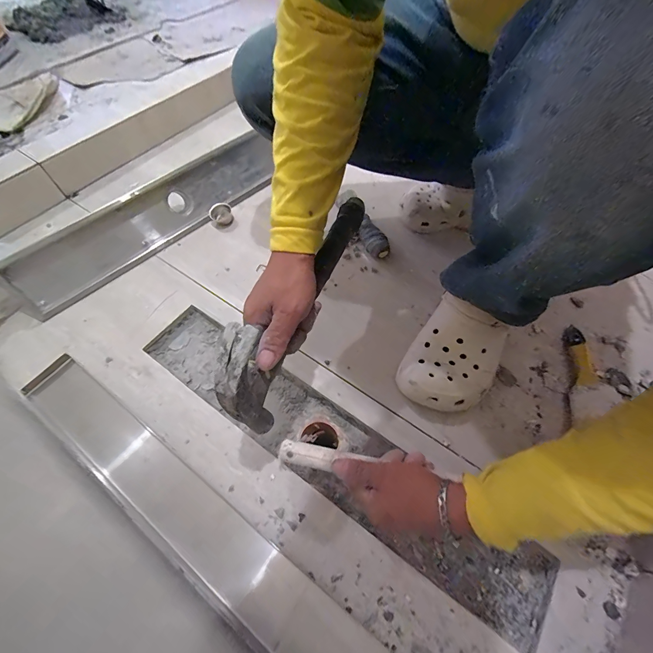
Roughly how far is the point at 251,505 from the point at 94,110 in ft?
3.61

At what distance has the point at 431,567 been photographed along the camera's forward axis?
15.19 inches

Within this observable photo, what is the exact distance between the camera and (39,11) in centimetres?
109.4

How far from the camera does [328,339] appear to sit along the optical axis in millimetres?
503

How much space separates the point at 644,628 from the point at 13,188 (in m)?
1.09

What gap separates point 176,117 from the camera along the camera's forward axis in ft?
2.57

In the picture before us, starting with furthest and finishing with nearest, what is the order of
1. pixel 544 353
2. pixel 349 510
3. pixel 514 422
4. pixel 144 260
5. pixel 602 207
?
pixel 144 260 > pixel 544 353 > pixel 514 422 > pixel 349 510 > pixel 602 207

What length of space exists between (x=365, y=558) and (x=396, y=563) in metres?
0.04

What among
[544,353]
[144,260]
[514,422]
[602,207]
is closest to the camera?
[602,207]

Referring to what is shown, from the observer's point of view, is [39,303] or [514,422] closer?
[514,422]

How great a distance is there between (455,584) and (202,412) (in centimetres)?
37.8

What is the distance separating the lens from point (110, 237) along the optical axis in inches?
21.83

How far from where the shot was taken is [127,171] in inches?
28.53

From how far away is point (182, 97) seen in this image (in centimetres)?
76.8

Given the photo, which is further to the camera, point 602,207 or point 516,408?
point 516,408

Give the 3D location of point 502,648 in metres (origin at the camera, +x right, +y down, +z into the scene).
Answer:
(0.182, 0.333, 0.332)

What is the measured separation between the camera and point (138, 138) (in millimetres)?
737

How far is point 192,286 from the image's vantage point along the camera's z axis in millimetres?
556

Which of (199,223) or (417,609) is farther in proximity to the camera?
(199,223)

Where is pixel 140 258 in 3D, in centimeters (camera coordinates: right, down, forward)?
(-33.9, -12.3, 58.4)

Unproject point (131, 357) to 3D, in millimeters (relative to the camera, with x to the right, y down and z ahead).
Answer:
(-298, 47, 492)

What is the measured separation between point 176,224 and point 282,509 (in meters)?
0.53

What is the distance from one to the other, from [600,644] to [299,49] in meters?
0.65
